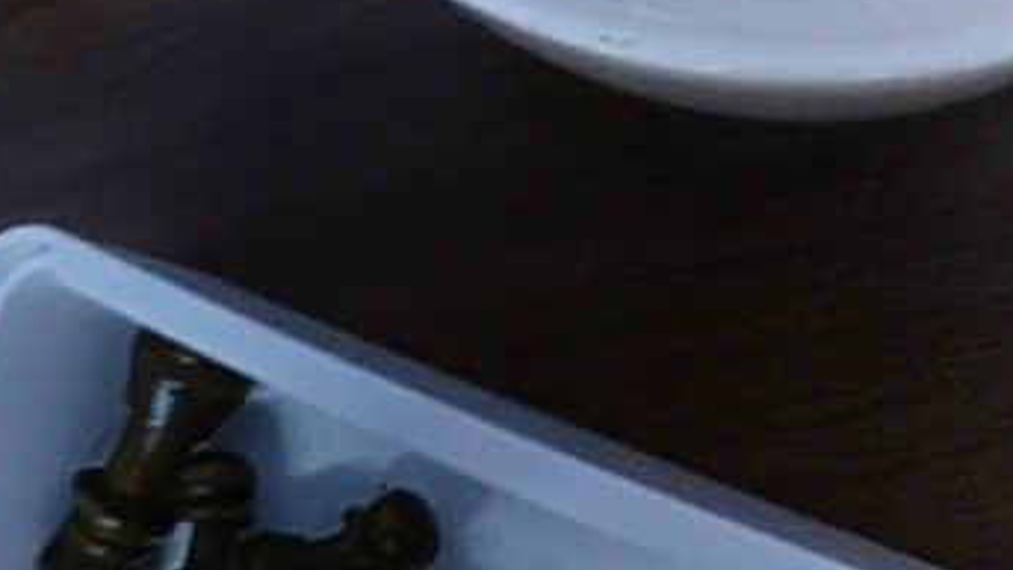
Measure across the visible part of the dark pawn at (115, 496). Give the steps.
Real size ~ 1.6 cm
Edges: (76, 478), (173, 523)
Apparent size = sqrt((173 - 76)**2 + (523 - 478)**2) = 107 px
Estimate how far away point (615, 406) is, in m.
0.133
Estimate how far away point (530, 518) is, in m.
0.131
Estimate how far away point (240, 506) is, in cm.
13.9
